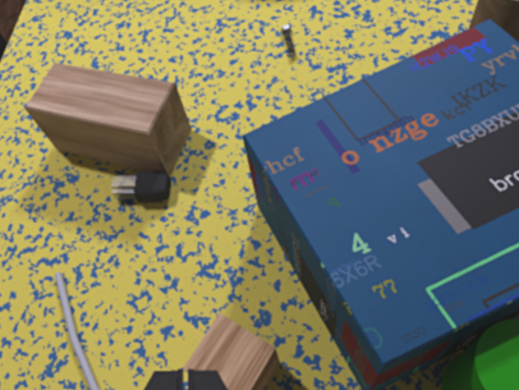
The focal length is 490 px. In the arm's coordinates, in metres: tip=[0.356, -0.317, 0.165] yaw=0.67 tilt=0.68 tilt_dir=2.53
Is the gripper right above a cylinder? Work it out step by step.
Cylinder: pixel (518, 376)
Where the gripper would land if it went straight down: below the image
Gap right in the image ≈ 0.098 m
Gap up in the image ≈ 0.006 m
Image right, in the arm's axes = (cos(yaw), sin(yaw)) = (cos(0.67), sin(0.67)) = (0.784, 0.621)
Image up, in the arm's axes = (-sin(yaw), cos(yaw)) = (-0.621, 0.784)
Move = gap right × image right + gap up × image up = 0.098 × (0.784, 0.621) + 0.006 × (-0.621, 0.784) = (0.073, 0.066) m
Target = tip + move = (0.356, -0.317) + (0.073, 0.066) = (0.429, -0.251) m
Distance to move = √(0.073² + 0.066²) = 0.098 m
Lined up (within 0.02 m)? 0.098 ≥ 0.02, so no
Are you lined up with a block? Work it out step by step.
Block: pixel (235, 361)
Where the gripper would land if it went straight down: below the image
Gap right in the image ≈ 0.001 m
Gap up in the image ≈ 0.021 m
Image right, in the arm's axes = (cos(yaw), sin(yaw)) = (cos(0.67), sin(0.67)) = (0.784, 0.621)
Image up, in the arm's axes = (-sin(yaw), cos(yaw)) = (-0.621, 0.784)
Move = gap right × image right + gap up × image up = 0.001 × (0.784, 0.621) + 0.021 × (-0.621, 0.784) = (-0.012, 0.017) m
Target = tip + move = (0.356, -0.317) + (-0.012, 0.017) = (0.344, -0.300) m
Distance to move = √((-0.012)² + 0.017²) = 0.021 m
Lined up (within 0.02 m)? 0.021 ≥ 0.02, so no
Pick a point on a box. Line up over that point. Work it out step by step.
Box: pixel (437, 200)
Where the gripper would land if it went straight down: below the image
Gap right in the image ≈ 0.085 m
Gap up in the image ≈ 0.065 m
Image right, in the arm's axes = (cos(yaw), sin(yaw)) = (cos(0.67), sin(0.67)) = (0.784, 0.621)
Image up, in the arm's axes = (-sin(yaw), cos(yaw)) = (-0.621, 0.784)
Move = gap right × image right + gap up × image up = 0.085 × (0.784, 0.621) + 0.065 × (-0.621, 0.784) = (0.026, 0.104) m
Target = tip + move = (0.356, -0.317) + (0.026, 0.104) = (0.382, -0.213) m
Distance to move = √(0.026² + 0.104²) = 0.107 m
Already lined up (within 0.02 m)? 0.107 ≥ 0.02, so no
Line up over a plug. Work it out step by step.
Plug: pixel (142, 187)
Where the gripper would land if it went straight down: below the image
Gap right in the image ≈ -0.048 m
Gap up in the image ≈ 0.121 m
Image right, in the arm's axes = (cos(yaw), sin(yaw)) = (cos(0.67), sin(0.67)) = (0.784, 0.621)
Image up, in the arm's axes = (-sin(yaw), cos(yaw)) = (-0.621, 0.784)
Move = gap right × image right + gap up × image up = -0.048 × (0.784, 0.621) + 0.121 × (-0.621, 0.784) = (-0.113, 0.065) m
Target = tip + move = (0.356, -0.317) + (-0.113, 0.065) = (0.243, -0.252) m
Distance to move = √((-0.113)² + 0.065²) = 0.130 m
Already lined up (within 0.02 m)? 0.130 ≥ 0.02, so no
